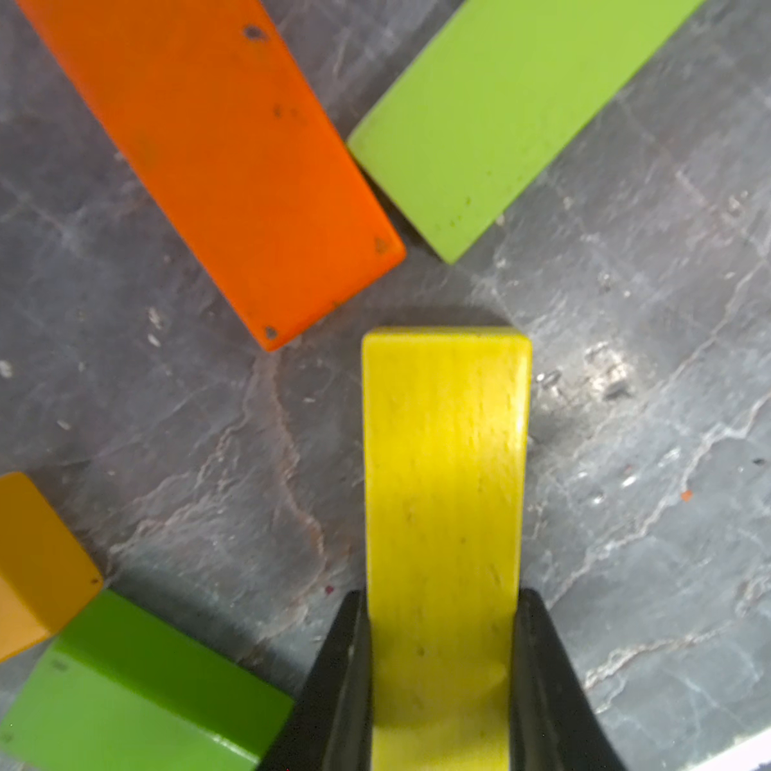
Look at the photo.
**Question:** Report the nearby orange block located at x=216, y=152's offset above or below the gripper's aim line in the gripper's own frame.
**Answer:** It's 3.4 inches up in the gripper's frame.

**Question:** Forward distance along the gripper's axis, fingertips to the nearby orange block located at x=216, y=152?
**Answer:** 0.3 inches or so.

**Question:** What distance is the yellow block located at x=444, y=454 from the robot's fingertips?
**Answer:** Roughly 1.7 inches.

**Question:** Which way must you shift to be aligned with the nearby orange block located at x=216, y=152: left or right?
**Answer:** Looks like left.

